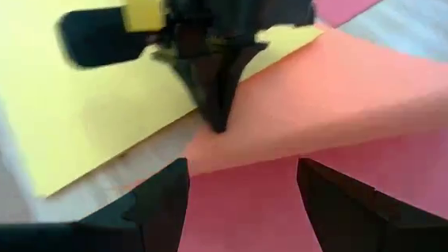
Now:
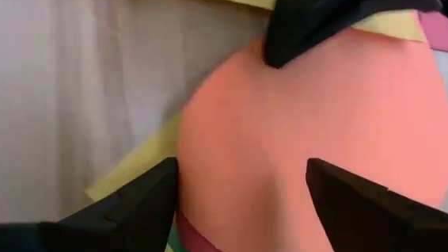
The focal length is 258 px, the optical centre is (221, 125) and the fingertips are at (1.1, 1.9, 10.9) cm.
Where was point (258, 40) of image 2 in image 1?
[203, 129]
